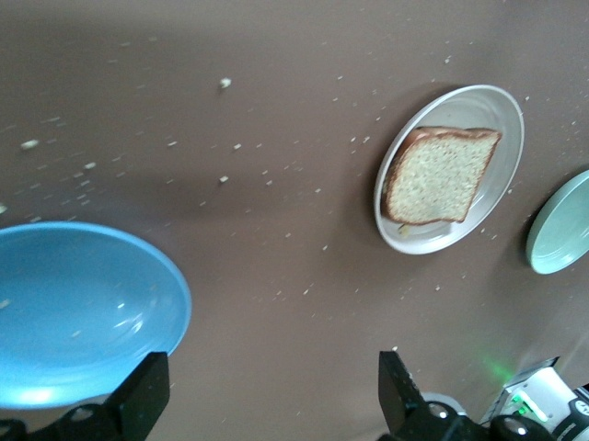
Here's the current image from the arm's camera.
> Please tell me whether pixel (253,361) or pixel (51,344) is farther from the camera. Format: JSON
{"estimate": "pixel (253,361)"}
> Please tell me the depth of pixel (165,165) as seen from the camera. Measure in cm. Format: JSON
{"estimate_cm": 28.5}
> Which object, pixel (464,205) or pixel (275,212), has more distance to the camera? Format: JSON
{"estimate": "pixel (464,205)"}
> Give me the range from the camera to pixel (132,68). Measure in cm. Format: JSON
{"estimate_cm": 24.3}
